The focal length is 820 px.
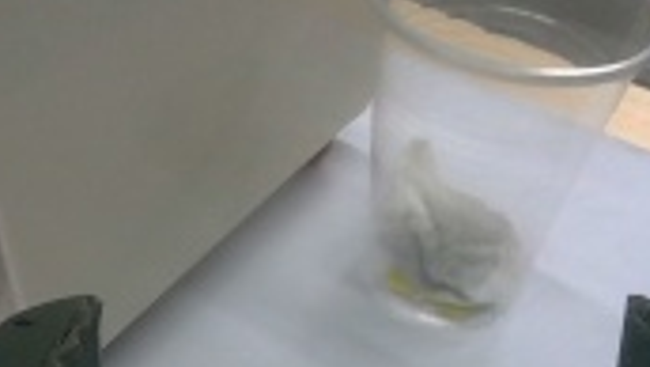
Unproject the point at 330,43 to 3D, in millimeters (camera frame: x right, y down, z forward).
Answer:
(1, -39, 244)

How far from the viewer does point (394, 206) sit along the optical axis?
222 millimetres

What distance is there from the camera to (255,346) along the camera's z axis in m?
0.231

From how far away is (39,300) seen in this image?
0.167m

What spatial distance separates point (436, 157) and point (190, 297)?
0.288ft

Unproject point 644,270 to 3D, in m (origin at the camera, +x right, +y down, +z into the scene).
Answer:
(0.103, 0.029, 0.269)

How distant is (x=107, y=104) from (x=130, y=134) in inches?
0.46

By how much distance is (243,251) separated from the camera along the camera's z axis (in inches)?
10.17

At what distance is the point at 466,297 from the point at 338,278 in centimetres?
4.2

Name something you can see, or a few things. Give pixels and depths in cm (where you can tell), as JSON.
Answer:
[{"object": "crumpled tea bag", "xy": [451, 232], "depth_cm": 21.7}, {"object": "clear plastic cup", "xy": [496, 122]}]

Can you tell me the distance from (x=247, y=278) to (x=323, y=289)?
0.023 meters

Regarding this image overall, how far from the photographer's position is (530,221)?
215 mm

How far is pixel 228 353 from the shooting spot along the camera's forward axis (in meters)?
0.229

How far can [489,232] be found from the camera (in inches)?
8.45

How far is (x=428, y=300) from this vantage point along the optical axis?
0.782ft
